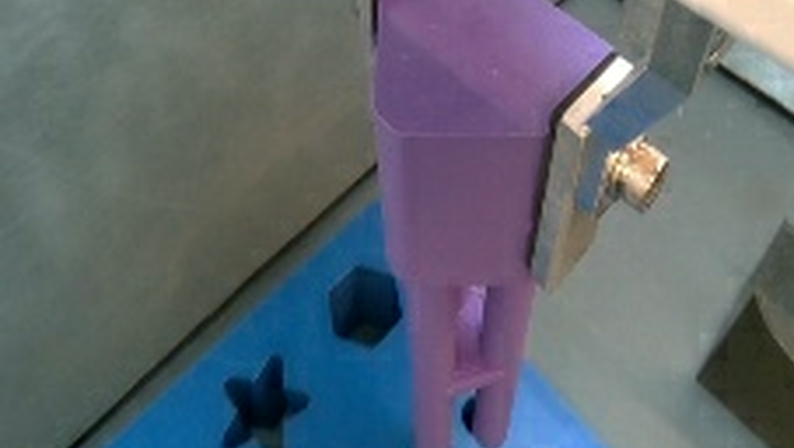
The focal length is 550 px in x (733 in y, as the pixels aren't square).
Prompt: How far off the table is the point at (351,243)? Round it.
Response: 0.05 meters

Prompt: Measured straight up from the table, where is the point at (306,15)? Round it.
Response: 0.07 meters

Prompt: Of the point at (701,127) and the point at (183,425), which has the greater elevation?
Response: the point at (183,425)

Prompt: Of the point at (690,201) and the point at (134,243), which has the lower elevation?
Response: the point at (690,201)

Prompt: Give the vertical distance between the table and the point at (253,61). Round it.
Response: 0.07 meters

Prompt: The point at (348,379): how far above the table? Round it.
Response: 0.05 meters

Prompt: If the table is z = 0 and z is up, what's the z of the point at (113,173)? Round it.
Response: 0.06 meters

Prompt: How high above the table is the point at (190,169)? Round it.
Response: 0.05 meters

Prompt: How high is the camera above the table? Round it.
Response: 0.30 meters

